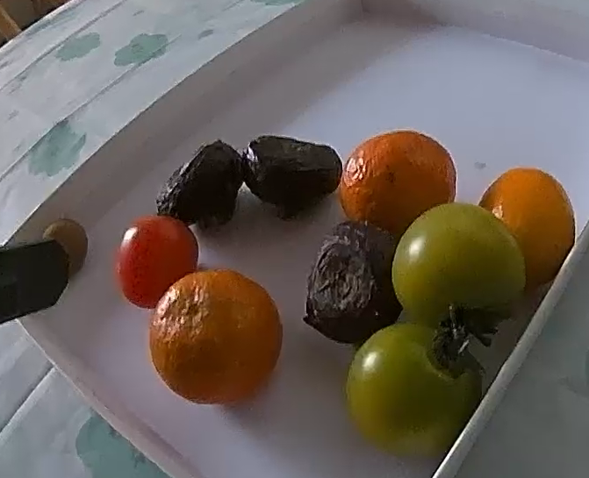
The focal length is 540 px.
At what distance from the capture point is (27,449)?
7.37 inches

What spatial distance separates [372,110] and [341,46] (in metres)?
0.078

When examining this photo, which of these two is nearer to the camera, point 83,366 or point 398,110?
point 83,366

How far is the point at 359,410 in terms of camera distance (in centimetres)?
13.3

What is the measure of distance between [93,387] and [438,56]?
240 millimetres

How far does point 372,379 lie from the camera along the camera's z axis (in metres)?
0.131

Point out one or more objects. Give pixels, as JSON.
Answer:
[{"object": "kiwi", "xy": [67, 239]}]

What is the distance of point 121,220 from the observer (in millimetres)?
253

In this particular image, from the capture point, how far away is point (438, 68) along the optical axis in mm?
276

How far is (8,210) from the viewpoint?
0.305 m

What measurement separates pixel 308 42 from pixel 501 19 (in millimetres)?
117

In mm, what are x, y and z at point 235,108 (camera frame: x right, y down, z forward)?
(-35, -72, 293)

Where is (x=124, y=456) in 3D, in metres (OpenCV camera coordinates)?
(-0.064, 0.072, 0.174)

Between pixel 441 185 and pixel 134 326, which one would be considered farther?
pixel 134 326

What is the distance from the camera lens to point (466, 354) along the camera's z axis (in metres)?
0.130

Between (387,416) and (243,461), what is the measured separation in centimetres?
5.7

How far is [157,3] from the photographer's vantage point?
480 mm

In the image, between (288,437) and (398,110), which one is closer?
(288,437)
